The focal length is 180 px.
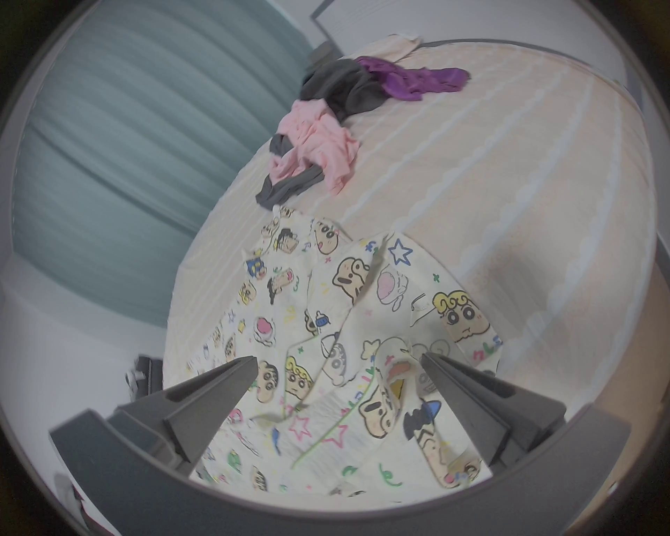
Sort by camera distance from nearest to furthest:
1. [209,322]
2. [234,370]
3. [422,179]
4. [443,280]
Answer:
[234,370] < [443,280] < [422,179] < [209,322]

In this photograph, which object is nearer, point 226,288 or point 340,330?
point 340,330

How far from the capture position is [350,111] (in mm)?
366

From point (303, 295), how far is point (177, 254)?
1.782 meters

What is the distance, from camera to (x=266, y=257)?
319 millimetres

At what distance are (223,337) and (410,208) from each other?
39.5cm

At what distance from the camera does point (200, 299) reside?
509mm

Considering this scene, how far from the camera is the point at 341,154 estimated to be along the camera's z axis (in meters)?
0.257

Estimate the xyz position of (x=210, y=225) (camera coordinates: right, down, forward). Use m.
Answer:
(-0.683, -0.239, 0.858)

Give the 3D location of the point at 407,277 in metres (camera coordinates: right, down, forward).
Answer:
(0.067, 0.008, 0.160)

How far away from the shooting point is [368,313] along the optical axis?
17.2 centimetres

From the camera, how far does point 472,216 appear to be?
0.471 ft

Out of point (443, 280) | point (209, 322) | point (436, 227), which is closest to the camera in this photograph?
point (443, 280)

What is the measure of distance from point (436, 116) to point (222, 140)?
1423mm

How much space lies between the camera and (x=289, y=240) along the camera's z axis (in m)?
0.285

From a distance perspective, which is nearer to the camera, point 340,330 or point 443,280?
point 443,280

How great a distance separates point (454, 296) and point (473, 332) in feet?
0.099

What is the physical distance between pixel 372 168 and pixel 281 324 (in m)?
0.263

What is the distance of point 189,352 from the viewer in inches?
17.14

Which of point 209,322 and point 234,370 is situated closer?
point 234,370

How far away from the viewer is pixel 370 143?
285 millimetres

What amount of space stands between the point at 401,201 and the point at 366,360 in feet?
0.584

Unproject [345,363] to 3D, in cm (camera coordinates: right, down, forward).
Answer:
(1.1, 9.3, 16.5)
